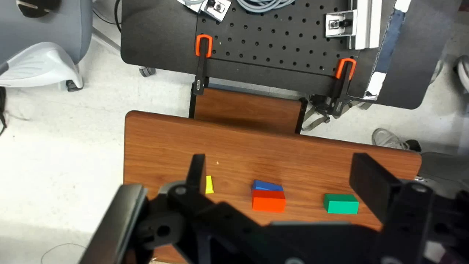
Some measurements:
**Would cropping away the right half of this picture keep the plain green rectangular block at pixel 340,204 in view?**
no

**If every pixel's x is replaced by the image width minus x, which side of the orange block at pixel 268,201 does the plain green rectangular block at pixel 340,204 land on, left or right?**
left

